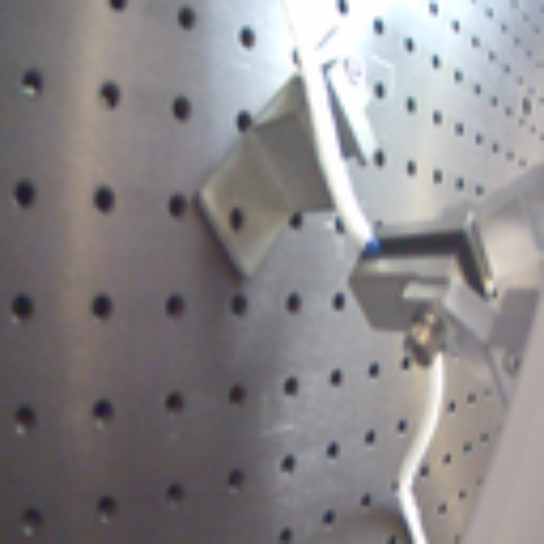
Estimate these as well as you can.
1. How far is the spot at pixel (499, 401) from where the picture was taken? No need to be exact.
Its depth is about 0.29 meters.
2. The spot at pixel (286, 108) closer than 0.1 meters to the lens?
no
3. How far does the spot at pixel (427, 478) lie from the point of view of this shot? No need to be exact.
Around 0.24 meters.
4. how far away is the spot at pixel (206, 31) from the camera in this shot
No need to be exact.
0.15 meters from the camera.
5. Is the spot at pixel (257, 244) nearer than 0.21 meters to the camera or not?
yes
